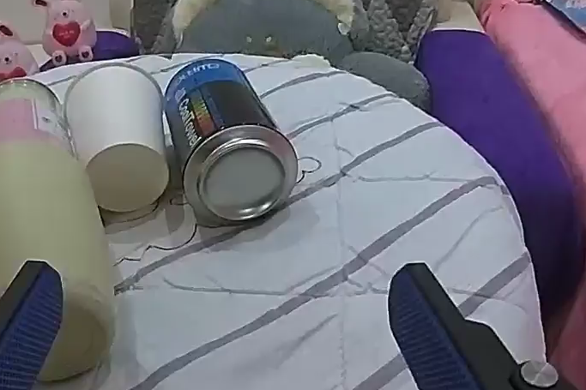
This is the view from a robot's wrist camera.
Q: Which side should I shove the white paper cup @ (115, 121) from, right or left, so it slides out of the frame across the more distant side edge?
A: left
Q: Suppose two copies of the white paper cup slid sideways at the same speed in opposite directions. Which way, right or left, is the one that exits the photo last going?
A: right
